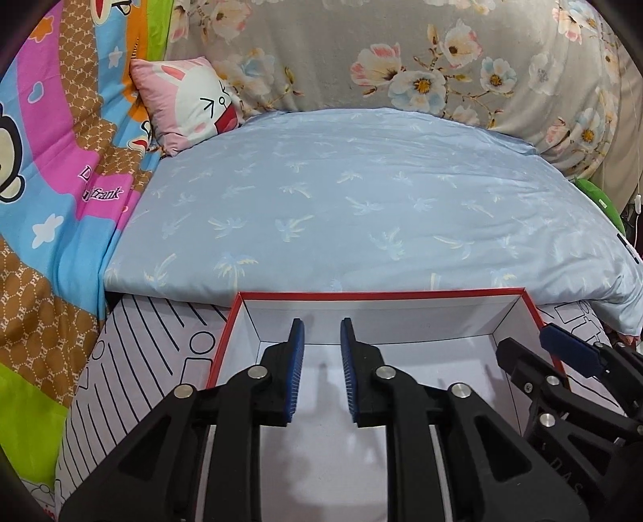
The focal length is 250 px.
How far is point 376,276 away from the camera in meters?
0.213

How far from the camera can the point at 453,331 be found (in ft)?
0.601

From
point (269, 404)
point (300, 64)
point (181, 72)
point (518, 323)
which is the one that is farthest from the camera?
point (300, 64)

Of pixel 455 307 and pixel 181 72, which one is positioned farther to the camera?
pixel 181 72

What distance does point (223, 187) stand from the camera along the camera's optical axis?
0.352 meters

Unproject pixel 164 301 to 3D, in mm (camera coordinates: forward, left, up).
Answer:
(231, 173, -45)

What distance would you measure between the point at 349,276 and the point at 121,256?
27.6 centimetres

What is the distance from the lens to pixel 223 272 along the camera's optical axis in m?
0.216

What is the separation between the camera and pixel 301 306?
0.542 feet

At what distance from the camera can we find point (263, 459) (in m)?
0.126

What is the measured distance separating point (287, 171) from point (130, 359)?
350 millimetres

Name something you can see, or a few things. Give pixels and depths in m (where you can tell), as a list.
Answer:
- light blue pillow (361, 209): 0.294 m
- pink rabbit cushion (188, 100): 0.518 m
- floral sheet (402, 52)
- cartoon blanket (52, 192)

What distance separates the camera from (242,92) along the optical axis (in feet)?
2.395

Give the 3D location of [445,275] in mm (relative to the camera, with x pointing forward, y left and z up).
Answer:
(209, -115, -14)

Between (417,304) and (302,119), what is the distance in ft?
2.397

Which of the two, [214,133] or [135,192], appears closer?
[135,192]

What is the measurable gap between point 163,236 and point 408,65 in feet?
2.905

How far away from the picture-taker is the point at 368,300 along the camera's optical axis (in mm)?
160
